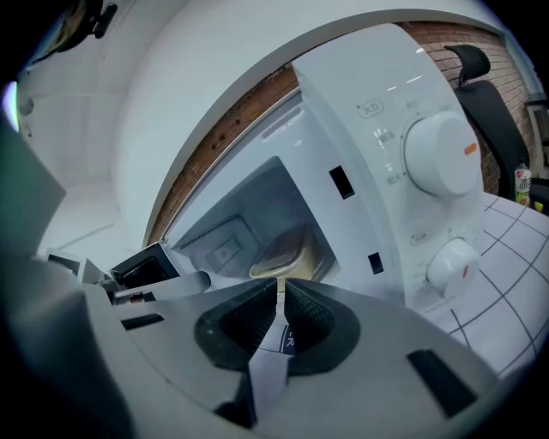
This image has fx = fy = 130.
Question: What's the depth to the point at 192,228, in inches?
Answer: About 6.7 inches.

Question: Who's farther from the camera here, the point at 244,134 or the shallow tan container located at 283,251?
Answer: The shallow tan container located at 283,251 sits farther back.

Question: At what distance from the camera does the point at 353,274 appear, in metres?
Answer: 0.108 metres.

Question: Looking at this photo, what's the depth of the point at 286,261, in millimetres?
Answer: About 194 millimetres.

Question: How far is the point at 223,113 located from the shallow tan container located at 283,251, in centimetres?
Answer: Best guess: 67.4 centimetres.

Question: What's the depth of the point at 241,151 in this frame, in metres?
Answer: 0.104 metres, roughly.

